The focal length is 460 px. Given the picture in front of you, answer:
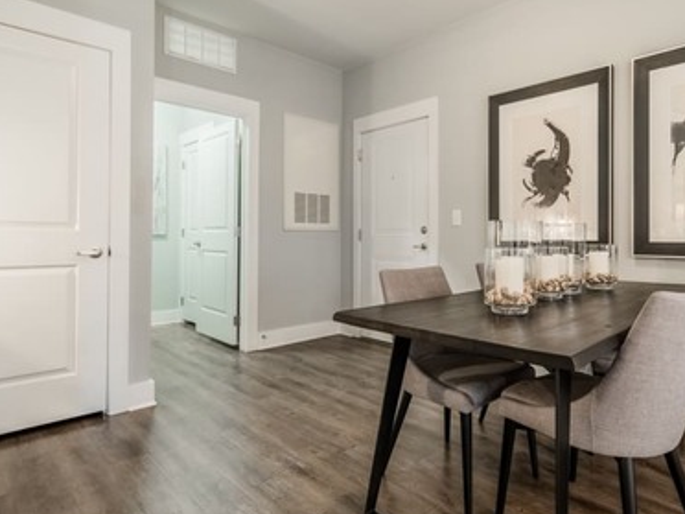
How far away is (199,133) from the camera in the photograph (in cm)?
495

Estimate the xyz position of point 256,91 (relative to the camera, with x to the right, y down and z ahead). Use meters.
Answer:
(-0.69, -1.45, 4.11)

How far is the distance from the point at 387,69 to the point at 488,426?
323cm

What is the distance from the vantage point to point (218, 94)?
388cm

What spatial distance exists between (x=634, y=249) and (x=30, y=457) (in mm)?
3258

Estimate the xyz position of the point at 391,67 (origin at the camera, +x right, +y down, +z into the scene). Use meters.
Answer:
(0.49, -1.76, 4.15)

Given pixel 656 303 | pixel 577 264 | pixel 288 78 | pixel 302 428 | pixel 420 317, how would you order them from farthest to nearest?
pixel 288 78, pixel 302 428, pixel 577 264, pixel 420 317, pixel 656 303

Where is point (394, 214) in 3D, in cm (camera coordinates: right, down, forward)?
(53, -40, 420)

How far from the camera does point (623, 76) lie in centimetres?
247

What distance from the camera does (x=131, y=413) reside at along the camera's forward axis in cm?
292

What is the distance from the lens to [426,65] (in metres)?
3.81

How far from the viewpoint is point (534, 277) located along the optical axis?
5.84ft

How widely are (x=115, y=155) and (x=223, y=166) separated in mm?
1681

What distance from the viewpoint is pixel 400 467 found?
206cm

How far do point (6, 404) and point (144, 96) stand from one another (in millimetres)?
1816

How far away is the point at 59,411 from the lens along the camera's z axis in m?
2.79

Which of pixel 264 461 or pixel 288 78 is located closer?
pixel 264 461

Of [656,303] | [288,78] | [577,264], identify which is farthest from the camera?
[288,78]

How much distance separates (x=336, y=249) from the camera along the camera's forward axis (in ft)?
15.7

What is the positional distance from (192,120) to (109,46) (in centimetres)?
252

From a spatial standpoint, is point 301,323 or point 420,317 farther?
point 301,323

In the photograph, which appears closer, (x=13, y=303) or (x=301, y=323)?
(x=13, y=303)

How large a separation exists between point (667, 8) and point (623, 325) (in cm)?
215
